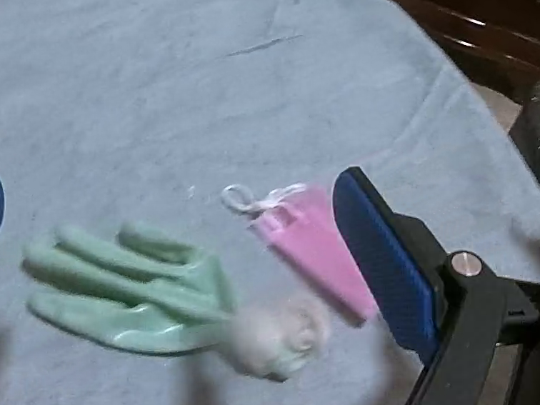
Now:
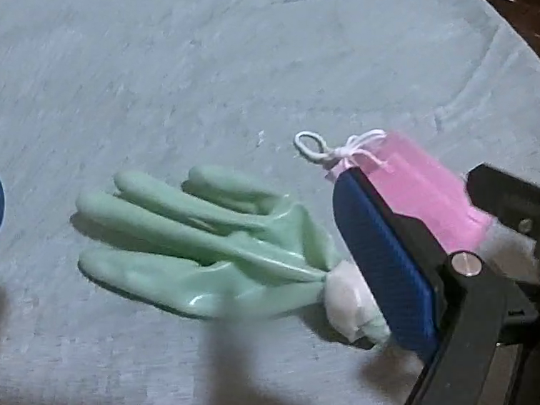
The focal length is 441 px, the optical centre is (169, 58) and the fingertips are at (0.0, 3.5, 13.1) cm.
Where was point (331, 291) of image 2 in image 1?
[237, 331]
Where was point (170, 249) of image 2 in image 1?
[101, 293]
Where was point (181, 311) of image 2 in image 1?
[110, 345]
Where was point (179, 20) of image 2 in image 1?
[129, 76]
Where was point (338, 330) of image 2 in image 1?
[246, 365]
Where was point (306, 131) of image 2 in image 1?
[235, 184]
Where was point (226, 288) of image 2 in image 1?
[148, 326]
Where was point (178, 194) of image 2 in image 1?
[108, 247]
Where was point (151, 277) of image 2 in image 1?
[84, 316]
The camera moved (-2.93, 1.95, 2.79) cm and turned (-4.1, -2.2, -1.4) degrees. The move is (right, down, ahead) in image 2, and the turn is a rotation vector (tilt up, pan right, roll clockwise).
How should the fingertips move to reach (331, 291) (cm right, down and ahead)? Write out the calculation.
Same point in image 1: (237, 331)
Lens distortion: too large to triangulate
Depth: about 14.8 cm
Right of the camera: about 6.4 cm
Down from the camera: about 9.2 cm
Offset = (right, down, depth) - fingertips = (6.4, 9.2, 14.8) - (0.0, 3.5, 13.1) = (6.4, 5.7, 1.7) cm
Would closing now pinch that exact spot? no
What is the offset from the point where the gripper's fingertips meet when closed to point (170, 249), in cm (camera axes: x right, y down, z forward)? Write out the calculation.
Same point in image 1: (101, 293)
Lens distortion: too large to triangulate
Depth: about 17.9 cm
Right of the camera: about 0.0 cm
Down from the camera: about 8.3 cm
Offset = (right, down, depth) - fingertips = (0.0, 8.3, 17.9) - (0.0, 3.5, 13.1) = (0.0, 4.8, 4.8) cm
Would closing now pinch that exact spot? no
